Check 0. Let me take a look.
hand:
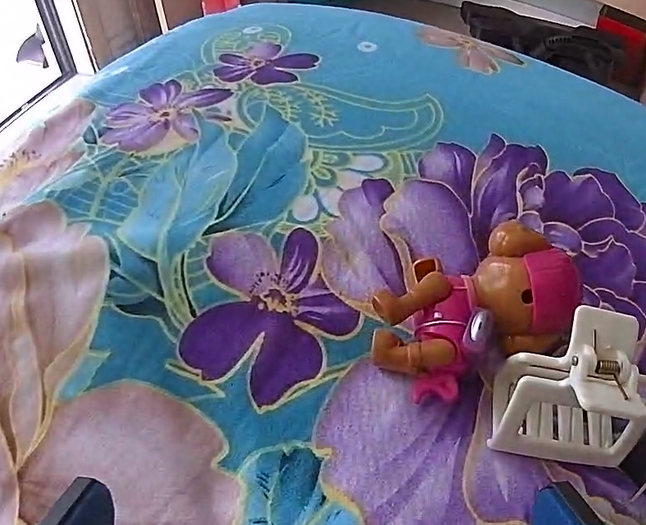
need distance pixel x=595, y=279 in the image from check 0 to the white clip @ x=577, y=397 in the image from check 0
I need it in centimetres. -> approximately 8.6 cm
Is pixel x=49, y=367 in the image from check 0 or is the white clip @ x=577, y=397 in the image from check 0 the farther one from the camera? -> pixel x=49, y=367 in the image from check 0
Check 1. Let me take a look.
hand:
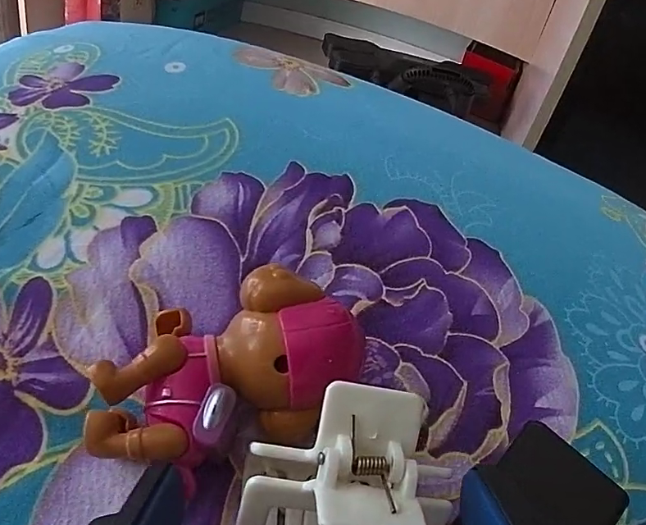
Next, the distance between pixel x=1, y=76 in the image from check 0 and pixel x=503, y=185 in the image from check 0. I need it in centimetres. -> approximately 174.6 cm
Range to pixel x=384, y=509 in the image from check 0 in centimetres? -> approximately 14.0 cm
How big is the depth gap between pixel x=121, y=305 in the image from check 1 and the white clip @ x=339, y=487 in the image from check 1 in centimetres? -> approximately 6.4 cm
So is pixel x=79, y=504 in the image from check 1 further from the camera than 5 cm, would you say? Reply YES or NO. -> YES
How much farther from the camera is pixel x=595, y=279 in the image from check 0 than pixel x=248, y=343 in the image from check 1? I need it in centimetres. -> 6.6 cm
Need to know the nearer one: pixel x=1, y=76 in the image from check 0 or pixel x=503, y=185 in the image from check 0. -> pixel x=503, y=185 in the image from check 0
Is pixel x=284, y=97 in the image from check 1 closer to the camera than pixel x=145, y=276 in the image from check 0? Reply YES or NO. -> NO
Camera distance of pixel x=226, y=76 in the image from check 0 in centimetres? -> approximately 30.4 cm
